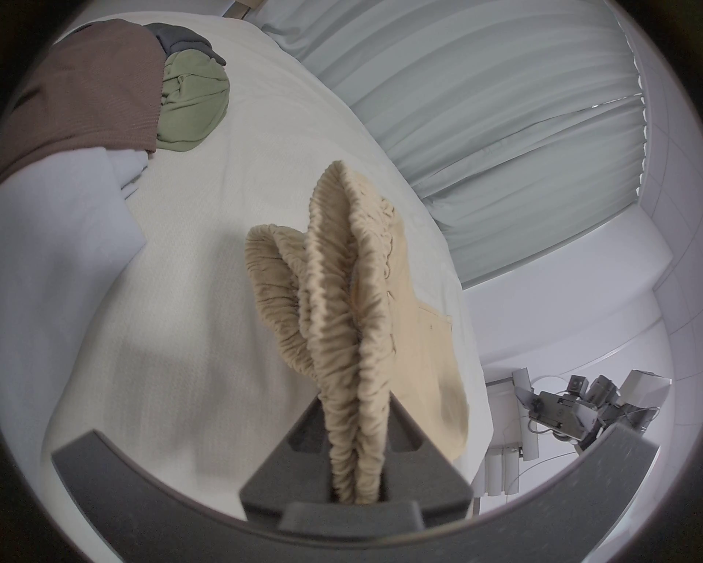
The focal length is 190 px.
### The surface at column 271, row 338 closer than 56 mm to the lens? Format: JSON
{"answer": false}

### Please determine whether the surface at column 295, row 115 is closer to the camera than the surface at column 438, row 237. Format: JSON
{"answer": true}

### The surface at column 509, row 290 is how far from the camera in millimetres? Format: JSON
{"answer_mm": 1611}

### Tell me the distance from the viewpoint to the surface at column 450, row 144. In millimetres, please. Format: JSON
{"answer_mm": 897}

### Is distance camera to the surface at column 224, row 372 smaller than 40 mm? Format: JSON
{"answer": false}

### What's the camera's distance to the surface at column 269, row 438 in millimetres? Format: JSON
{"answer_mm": 91}

